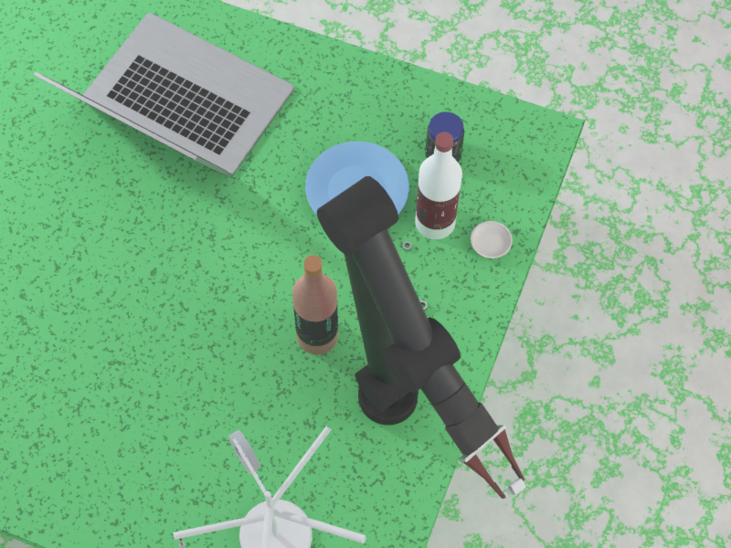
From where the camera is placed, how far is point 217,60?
9.162 feet

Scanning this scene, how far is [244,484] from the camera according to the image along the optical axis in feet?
7.987

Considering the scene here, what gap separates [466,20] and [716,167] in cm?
75.5

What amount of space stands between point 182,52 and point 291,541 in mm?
1016

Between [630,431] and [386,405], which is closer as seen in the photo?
[386,405]

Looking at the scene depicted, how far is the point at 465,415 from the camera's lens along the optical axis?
6.989 ft

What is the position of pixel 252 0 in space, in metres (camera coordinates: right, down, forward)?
(-0.299, -0.724, 3.724)

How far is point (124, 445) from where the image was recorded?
2.463m

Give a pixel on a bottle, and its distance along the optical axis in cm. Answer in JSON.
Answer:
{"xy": [439, 191], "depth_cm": 247.1}

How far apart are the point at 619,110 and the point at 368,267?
172.6cm

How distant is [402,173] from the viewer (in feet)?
8.781

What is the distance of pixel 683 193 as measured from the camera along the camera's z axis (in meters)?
3.484

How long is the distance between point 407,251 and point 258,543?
0.616 m

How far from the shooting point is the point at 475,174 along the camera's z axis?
8.856 ft

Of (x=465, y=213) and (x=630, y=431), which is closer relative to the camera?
(x=465, y=213)

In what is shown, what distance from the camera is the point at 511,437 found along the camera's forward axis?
3210mm

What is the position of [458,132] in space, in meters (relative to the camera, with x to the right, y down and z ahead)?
(0.173, -0.263, 2.618)

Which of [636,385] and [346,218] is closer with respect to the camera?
[346,218]
